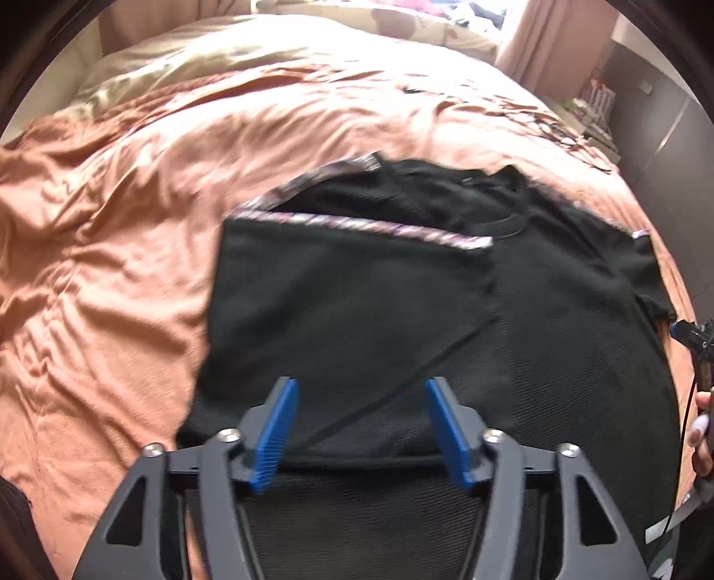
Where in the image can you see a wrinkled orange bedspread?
(111, 232)

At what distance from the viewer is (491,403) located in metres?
0.16

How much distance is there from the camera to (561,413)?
0.535ft

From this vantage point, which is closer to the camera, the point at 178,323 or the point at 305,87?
the point at 178,323

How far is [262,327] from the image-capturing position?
0.17 meters

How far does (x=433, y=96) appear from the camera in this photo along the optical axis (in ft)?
1.17

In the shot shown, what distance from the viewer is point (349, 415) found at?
0.15m

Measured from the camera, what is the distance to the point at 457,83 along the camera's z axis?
0.44 metres

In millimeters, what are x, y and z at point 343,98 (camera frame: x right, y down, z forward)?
(-24, -302, 309)

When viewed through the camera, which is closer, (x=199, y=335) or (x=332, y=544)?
(x=332, y=544)

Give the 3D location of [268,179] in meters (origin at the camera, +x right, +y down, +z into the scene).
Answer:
(-0.095, -0.133, 0.249)

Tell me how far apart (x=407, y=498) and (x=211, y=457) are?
122mm

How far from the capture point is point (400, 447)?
14.6 cm

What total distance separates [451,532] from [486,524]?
126mm

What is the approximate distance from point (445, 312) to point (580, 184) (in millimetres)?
409

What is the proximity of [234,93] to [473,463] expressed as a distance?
0.52 metres

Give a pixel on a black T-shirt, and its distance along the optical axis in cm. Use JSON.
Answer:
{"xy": [557, 338], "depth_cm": 19.4}

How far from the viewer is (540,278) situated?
224 mm

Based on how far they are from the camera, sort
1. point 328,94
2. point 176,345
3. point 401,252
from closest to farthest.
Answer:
point 176,345, point 401,252, point 328,94
